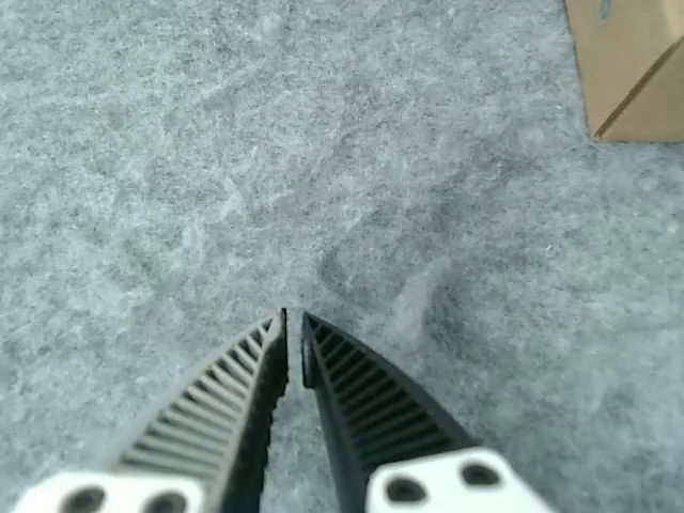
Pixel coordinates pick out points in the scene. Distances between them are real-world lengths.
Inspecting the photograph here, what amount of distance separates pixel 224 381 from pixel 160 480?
3.1cm

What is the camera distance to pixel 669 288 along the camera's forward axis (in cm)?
15.4

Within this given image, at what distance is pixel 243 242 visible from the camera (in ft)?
0.54

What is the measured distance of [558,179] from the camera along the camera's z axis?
16.8 cm

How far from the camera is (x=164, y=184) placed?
0.563 ft

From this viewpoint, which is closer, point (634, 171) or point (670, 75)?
point (670, 75)

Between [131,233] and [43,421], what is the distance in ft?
0.21

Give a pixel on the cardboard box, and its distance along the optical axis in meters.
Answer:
[624,58], 0.150 meters

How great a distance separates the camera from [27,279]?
0.16 meters

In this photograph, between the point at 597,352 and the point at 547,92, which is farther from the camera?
the point at 547,92

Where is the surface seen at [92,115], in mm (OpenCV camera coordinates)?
(-93, -55, 183)

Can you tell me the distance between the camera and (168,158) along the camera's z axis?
175mm

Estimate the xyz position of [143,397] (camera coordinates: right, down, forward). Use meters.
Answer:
(-0.060, 0.041, 0.148)

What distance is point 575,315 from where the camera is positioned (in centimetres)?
15.2

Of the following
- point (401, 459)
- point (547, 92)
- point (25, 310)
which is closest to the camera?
point (401, 459)

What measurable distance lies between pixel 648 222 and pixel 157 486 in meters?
0.17

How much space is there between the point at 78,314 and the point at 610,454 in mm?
168

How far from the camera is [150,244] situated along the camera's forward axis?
16.4 centimetres
